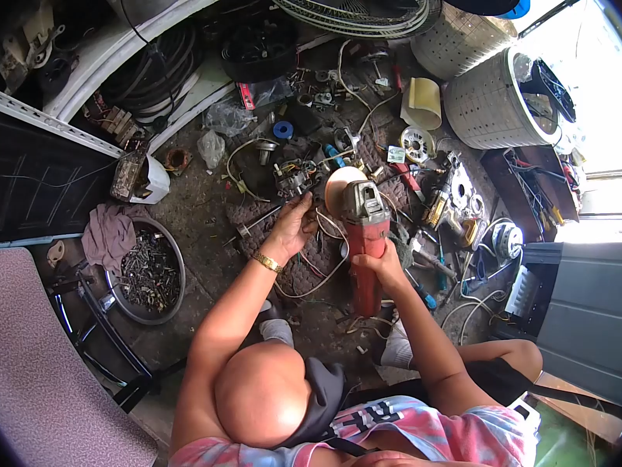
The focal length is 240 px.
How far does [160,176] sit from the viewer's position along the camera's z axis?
532 mm

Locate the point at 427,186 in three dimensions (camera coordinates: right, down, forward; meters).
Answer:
(0.357, -0.145, 0.665)

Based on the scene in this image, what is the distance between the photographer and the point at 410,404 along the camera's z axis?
0.782ft

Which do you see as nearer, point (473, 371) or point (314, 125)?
point (473, 371)

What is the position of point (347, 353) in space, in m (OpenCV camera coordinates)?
(0.112, 0.367, 0.669)

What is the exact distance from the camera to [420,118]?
0.644 metres

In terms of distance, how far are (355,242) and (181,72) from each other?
57.2 centimetres

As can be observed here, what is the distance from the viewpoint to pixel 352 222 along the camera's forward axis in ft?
1.288

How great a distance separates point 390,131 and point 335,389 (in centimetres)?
68.3

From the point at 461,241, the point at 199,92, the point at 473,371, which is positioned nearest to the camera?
the point at 473,371

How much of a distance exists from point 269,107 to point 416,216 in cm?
53.5

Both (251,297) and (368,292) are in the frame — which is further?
(368,292)

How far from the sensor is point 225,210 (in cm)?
63.0

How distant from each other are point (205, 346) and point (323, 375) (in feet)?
0.601

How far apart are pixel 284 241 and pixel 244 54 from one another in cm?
49.0

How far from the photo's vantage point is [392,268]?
0.391 m

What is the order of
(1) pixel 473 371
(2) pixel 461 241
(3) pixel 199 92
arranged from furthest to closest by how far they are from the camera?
(2) pixel 461 241 → (3) pixel 199 92 → (1) pixel 473 371

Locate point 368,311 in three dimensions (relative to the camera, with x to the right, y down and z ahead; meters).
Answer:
(0.112, 0.153, 0.446)

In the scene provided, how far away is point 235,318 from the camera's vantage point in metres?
0.352

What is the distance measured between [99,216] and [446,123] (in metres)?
1.126

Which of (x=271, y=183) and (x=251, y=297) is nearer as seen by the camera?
(x=251, y=297)

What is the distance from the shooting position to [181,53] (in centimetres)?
39.6

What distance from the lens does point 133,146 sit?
452mm
